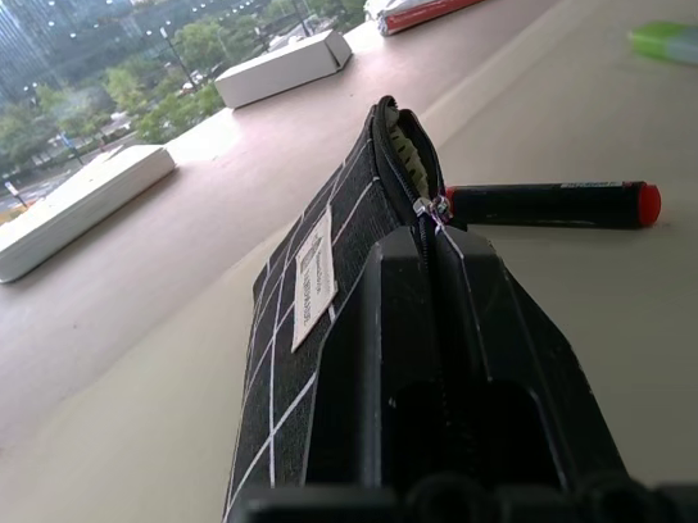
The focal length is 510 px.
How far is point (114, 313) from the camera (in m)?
0.329
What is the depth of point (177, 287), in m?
0.322
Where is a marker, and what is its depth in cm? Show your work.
Pixel: (620, 203)
Endpoints: (553, 183), (554, 224)
Apparent size = √((554 − 553)² + (224 − 183)²) = 41 px
True size ≈ 1.7 cm
Distance = focal length × true size / apparent size = 510 × 1.7 / 41 = 21.1 cm
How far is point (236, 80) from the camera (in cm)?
64.7
